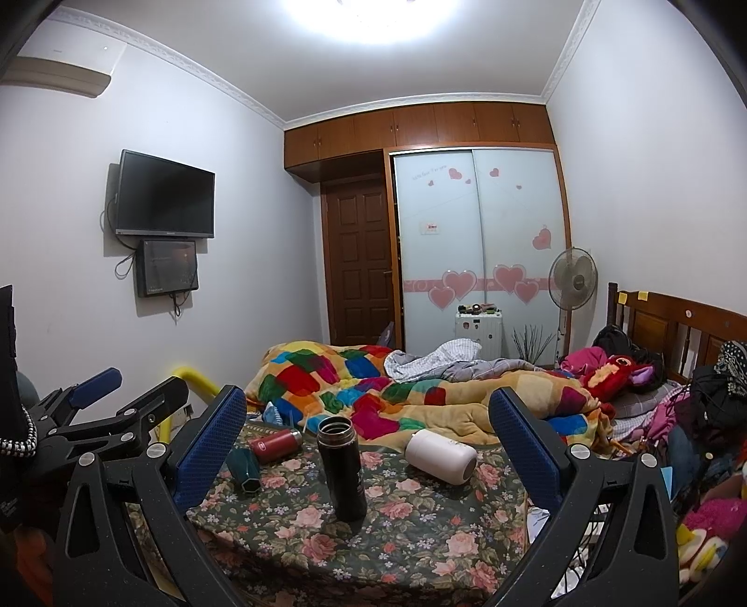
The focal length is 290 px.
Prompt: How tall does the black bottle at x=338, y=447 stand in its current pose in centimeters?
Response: 20.1 cm

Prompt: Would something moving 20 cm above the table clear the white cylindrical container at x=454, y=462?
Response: yes

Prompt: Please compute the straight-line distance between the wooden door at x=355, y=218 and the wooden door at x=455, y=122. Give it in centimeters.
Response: 150.7 cm

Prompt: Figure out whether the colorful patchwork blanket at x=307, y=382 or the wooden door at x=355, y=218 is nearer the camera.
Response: the colorful patchwork blanket

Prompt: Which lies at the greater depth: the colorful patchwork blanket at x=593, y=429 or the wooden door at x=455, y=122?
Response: the wooden door

